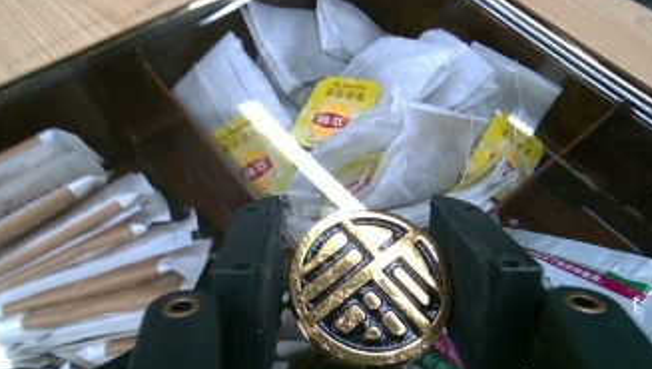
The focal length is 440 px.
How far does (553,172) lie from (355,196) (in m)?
0.094

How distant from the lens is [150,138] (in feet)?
0.603

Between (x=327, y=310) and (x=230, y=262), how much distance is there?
0.069ft

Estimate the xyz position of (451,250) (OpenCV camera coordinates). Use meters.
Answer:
(0.025, 0.013, 0.086)

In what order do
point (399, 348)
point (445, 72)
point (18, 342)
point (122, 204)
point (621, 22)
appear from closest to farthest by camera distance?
point (399, 348)
point (18, 342)
point (122, 204)
point (445, 72)
point (621, 22)

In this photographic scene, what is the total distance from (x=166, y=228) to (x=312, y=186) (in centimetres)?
4.9

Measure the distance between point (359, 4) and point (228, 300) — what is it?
0.573 feet

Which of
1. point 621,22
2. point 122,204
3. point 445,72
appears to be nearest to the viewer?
point 122,204

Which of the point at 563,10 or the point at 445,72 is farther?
the point at 563,10

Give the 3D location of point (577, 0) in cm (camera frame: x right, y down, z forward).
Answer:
(15.7, -11.5, 27.7)

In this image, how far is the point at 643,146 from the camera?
0.514 feet

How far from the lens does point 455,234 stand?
0.084 meters

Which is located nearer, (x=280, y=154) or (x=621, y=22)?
(x=280, y=154)

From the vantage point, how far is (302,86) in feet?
0.559

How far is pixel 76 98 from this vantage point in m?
0.153

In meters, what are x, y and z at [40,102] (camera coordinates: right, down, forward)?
(-0.097, -0.028, 0.145)

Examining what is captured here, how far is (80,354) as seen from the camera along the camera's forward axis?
0.324 feet

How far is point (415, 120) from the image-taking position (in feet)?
0.483

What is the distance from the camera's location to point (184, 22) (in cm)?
16.2

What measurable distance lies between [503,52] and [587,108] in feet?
0.128

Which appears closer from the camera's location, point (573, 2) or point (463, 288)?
point (463, 288)

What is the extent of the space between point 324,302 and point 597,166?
0.144 metres

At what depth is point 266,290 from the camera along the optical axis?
0.075 metres
